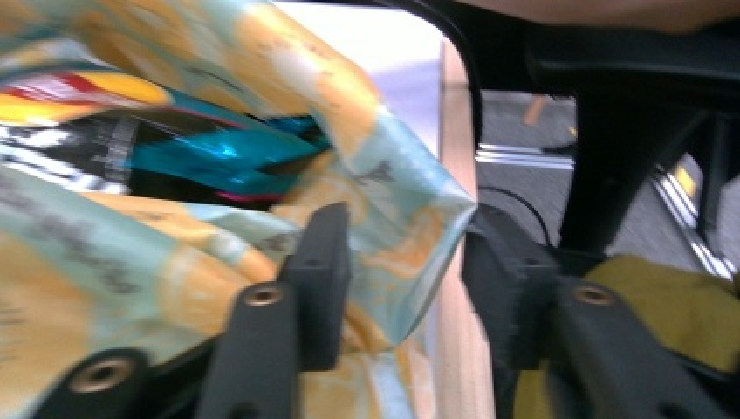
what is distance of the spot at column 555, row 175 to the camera 122.8 cm
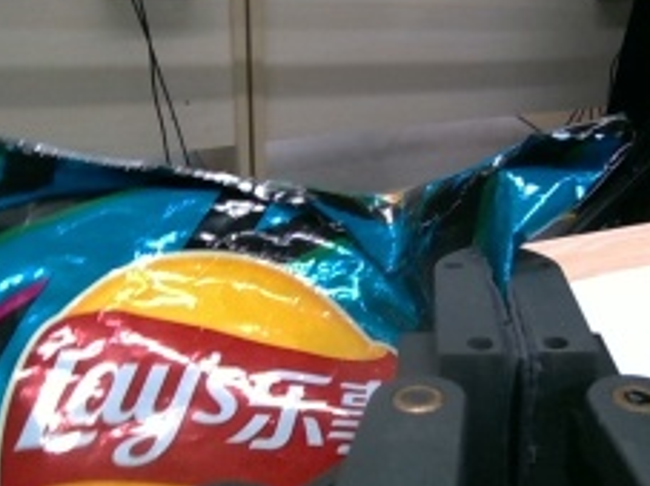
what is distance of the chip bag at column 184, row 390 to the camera 11.9 cm
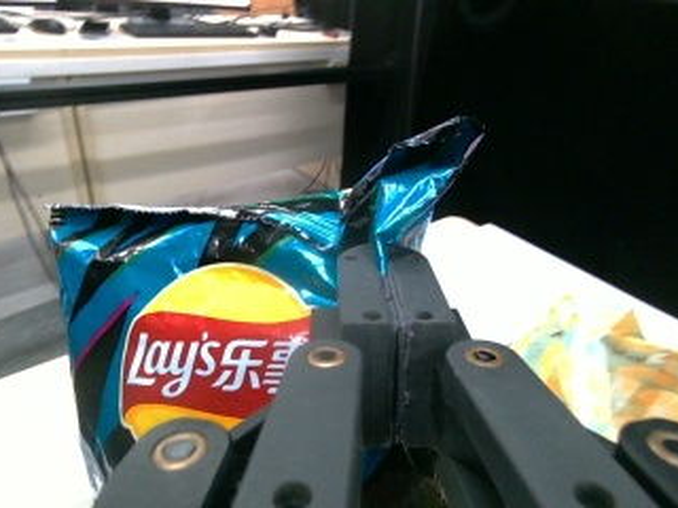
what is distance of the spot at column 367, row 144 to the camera 158.0 cm
